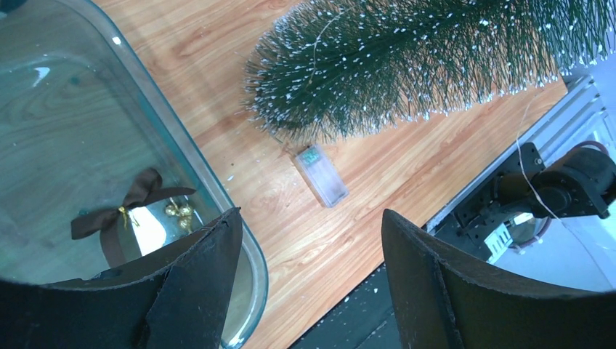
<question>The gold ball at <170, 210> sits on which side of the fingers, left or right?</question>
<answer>left</answer>
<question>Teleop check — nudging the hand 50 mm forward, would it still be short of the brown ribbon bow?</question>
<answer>yes</answer>
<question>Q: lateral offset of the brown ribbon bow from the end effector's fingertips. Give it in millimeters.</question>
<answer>left 171 mm</answer>
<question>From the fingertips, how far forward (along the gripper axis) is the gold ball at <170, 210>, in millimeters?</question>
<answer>100 mm</answer>
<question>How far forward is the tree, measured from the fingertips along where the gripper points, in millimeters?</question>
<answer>99 mm</answer>
